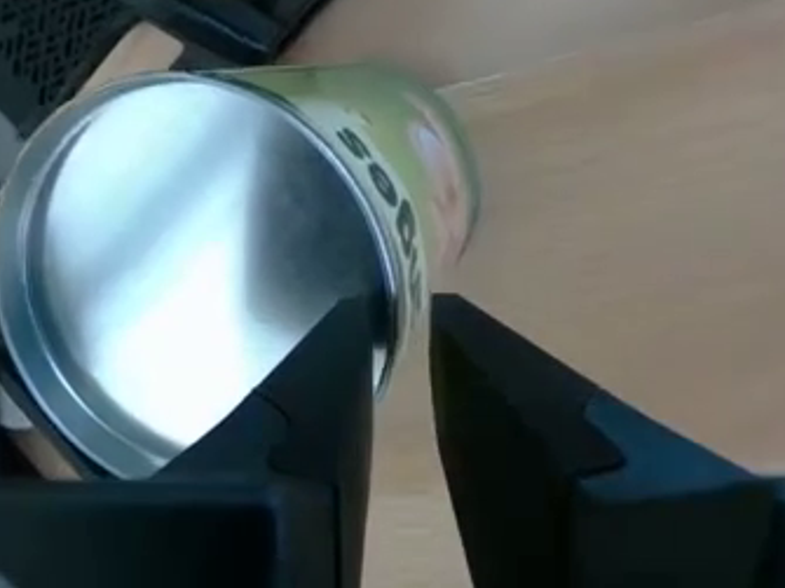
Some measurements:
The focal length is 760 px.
Pointing the fingers straight at the can located at (x=233, y=197) calls for a shift of 25 mm left and 13 mm up.
The can located at (x=233, y=197) lies ahead of the gripper tips, along the gripper axis, by 20 mm.
